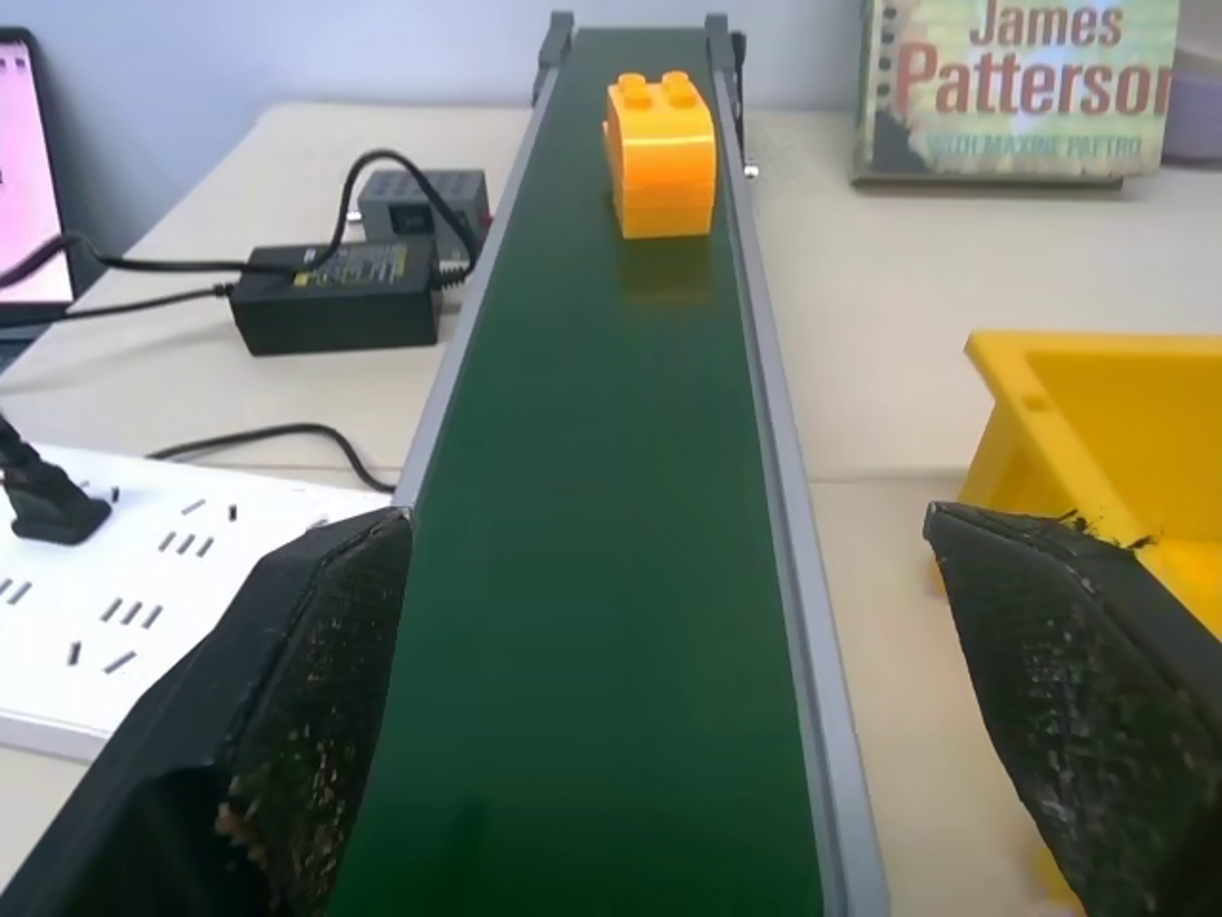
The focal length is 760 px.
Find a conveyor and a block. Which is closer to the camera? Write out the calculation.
Conveyor: at (611, 575), depth ≈ 15.7 cm
Block: at (663, 155), depth ≈ 25.1 cm
Compare the depths: 15.7 < 25.1
Closer: conveyor
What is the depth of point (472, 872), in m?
0.112
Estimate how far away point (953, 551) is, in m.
0.096
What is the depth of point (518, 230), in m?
0.284
